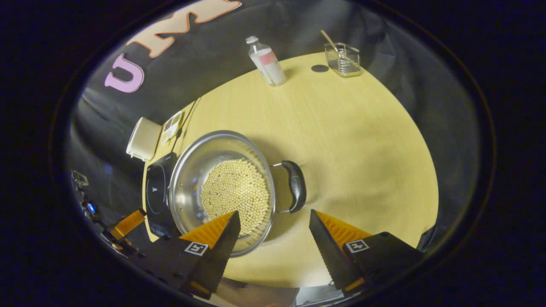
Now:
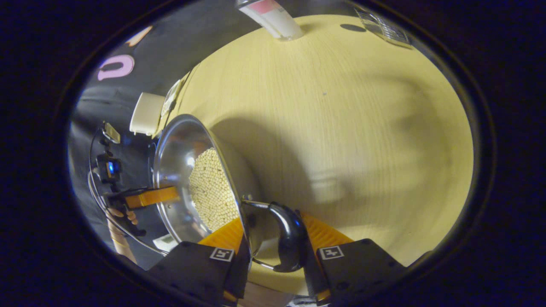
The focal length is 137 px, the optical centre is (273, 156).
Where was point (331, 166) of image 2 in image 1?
[312, 157]
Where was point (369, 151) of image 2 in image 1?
[331, 145]
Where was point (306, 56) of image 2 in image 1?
[289, 99]
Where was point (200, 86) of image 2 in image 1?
[207, 118]
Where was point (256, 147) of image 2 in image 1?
[264, 155]
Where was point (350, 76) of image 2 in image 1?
[315, 109]
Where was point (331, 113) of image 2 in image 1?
[307, 130]
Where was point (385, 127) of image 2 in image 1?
[338, 132]
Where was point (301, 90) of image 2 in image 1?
[289, 120]
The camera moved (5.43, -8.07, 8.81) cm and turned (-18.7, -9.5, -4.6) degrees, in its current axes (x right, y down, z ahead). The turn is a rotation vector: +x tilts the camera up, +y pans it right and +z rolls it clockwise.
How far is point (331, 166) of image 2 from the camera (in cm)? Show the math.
In image 1: (312, 157)
Lens distortion: small
Without the rotation = (312, 157) rotated by (18.7, 9.5, 4.6) degrees = (343, 114)
Shift in y = 114 − 166 = -52 px
Pixels from centre = 114 − 156 = -42 px
Depth = (focal length × move down − pixels from centre × move ahead) ÷ shift = (137 × (-8.07) − (-42) × 8.81) ÷ (-52) = (-1105.59 − (-370.02)) ÷ (-52) = -735.57 ÷ (-52) = 14.1 cm
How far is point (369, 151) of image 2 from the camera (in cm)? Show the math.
In image 1: (331, 145)
Lens distortion: too large to triangulate
Depth by eye ≈ 11.5 cm
